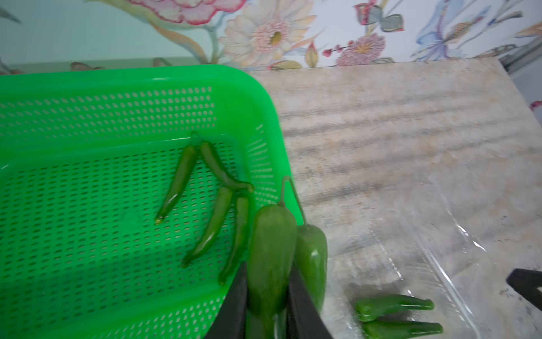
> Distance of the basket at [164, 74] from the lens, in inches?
8.0 inches
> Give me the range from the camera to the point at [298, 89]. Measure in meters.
0.344 meters
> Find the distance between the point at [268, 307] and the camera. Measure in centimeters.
6.9 centimeters
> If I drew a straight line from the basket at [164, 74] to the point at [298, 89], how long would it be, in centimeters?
22.0 centimeters
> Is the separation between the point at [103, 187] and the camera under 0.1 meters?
no
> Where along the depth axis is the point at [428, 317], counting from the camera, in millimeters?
265 millimeters
